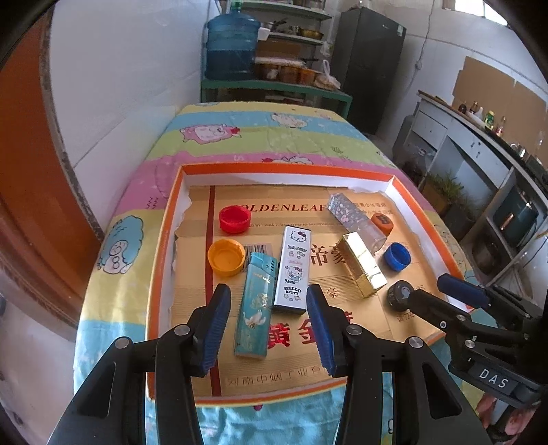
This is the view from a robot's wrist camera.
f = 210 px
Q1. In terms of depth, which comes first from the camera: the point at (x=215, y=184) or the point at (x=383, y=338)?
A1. point at (x=383, y=338)

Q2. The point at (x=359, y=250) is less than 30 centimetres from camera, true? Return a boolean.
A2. True

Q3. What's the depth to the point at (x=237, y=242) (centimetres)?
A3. 17.5

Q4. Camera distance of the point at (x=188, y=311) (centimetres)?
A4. 14.4

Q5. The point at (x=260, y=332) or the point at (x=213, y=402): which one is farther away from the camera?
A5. point at (x=260, y=332)

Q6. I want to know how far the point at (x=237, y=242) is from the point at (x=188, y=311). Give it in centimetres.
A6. 7.0

